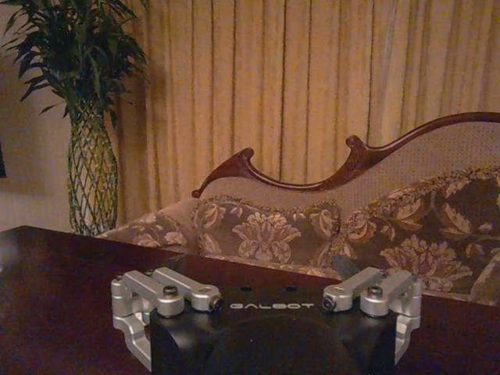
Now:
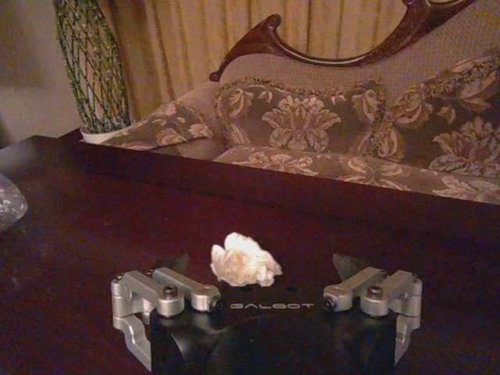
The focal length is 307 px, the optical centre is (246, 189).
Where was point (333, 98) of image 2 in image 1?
[294, 215]
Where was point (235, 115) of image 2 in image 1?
[209, 226]
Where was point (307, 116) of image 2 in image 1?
[272, 229]
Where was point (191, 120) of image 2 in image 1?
[168, 228]
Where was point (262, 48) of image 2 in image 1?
[238, 173]
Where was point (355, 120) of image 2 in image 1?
[314, 235]
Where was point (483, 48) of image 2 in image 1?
[409, 181]
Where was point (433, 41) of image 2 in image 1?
[374, 174]
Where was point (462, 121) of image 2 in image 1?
[402, 238]
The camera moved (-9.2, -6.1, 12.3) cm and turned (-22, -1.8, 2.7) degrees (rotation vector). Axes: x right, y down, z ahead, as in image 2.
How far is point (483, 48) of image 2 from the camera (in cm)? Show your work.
Match in image 1: (409, 181)
Lens distortion: small
Without the rotation = (409, 181) rotated by (22, 1.8, -2.7) degrees = (435, 45)
Disparity in x = 435 - 483 = -48 px
Pixels from centre = 435 - 246 = 189 px
Depth = (focal length * move right - pixels from centre * move ahead) / disparity = (307 * (-9.2) - 189 * 12.3) / (-48) = (-2824.4 - 2324.7) / (-48) = -5149.1 / (-48) = 107.3 cm
